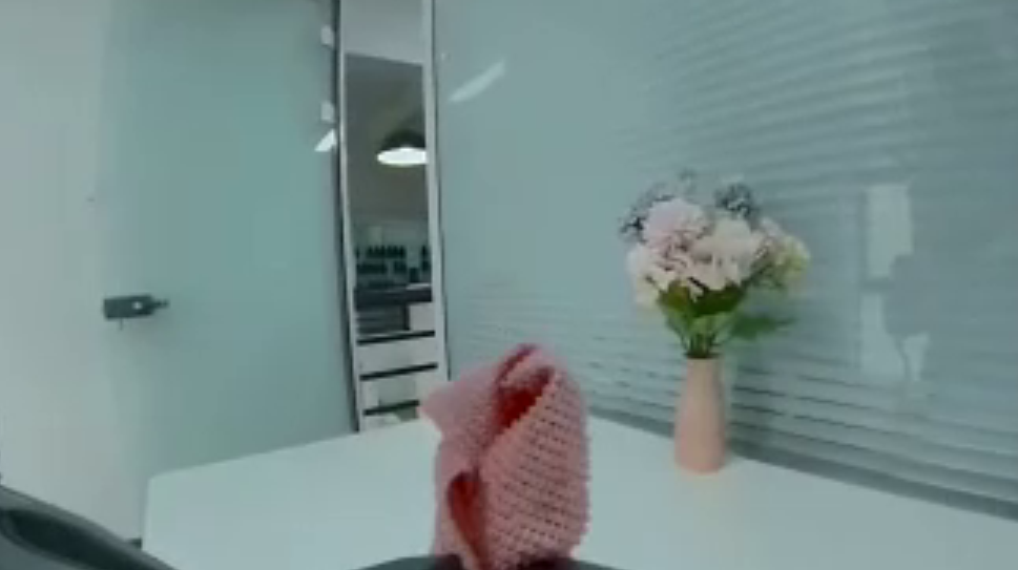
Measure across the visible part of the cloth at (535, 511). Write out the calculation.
True span ≈ 3.4 cm
Opposite edges: (440, 519), (588, 508)
Apparent span = √((588 − 440)² + (519 − 508)²) = 148 px
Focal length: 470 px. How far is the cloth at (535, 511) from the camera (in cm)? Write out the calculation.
Distance = focal length × true span / apparent span = 470 × 3.4 / 148 = 10.8 cm
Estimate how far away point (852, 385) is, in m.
0.422
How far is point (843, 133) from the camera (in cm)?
40.1
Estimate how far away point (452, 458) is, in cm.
10.9
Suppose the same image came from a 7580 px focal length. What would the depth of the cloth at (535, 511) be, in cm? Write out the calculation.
Distance = focal length × true span / apparent span = 7580 × 3.4 / 148 = 174.1 cm
